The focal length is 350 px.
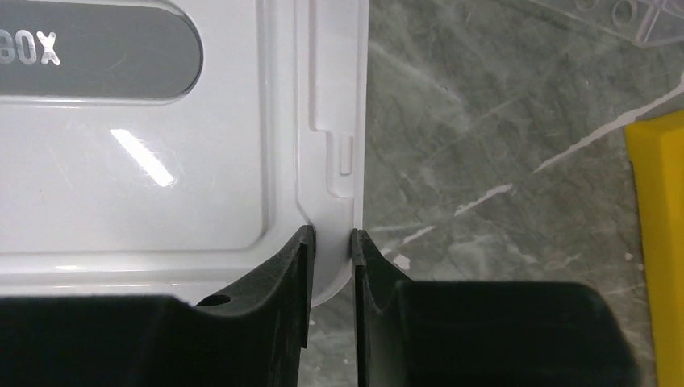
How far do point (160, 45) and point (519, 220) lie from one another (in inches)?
6.99

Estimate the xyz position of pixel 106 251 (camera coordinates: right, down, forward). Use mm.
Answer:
(-108, 26, 154)

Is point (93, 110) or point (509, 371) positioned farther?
point (93, 110)

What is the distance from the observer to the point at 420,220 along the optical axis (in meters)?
0.166

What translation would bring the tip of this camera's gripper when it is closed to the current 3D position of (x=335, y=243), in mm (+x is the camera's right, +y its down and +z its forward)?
(0, 5, 13)

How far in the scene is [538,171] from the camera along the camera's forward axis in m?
0.166

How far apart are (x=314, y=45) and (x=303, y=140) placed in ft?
0.127

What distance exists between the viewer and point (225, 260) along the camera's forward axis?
0.160 meters

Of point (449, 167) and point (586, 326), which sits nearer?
point (586, 326)

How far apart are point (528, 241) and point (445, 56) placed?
9.9cm

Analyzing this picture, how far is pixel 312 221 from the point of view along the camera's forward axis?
15.8 centimetres

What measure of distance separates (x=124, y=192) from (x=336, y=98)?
0.099 m

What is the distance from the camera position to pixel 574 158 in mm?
167

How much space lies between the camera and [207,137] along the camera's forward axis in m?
0.148

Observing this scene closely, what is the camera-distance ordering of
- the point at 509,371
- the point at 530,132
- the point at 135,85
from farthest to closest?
1. the point at 530,132
2. the point at 135,85
3. the point at 509,371

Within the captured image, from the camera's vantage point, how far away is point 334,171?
0.504 ft

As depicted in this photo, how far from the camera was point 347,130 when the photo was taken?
0.489ft

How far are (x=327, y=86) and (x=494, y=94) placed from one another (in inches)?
2.94

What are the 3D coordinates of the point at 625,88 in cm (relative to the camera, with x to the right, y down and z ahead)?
(12.9, -4.8, 16.1)

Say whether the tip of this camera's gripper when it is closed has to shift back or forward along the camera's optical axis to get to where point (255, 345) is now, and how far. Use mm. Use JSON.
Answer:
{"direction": "back", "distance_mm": 98}

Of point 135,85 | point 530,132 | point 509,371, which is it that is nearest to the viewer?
point 509,371

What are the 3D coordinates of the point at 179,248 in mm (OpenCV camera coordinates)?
(-76, 26, 157)

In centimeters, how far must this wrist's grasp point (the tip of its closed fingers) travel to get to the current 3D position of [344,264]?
2.3

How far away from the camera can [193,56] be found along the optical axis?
14.0 centimetres

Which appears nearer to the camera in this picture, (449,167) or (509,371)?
(509,371)

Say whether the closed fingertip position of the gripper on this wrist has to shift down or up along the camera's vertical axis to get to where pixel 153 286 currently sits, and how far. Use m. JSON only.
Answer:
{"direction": "down", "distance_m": 0.025}

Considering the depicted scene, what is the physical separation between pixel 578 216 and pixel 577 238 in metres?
0.012
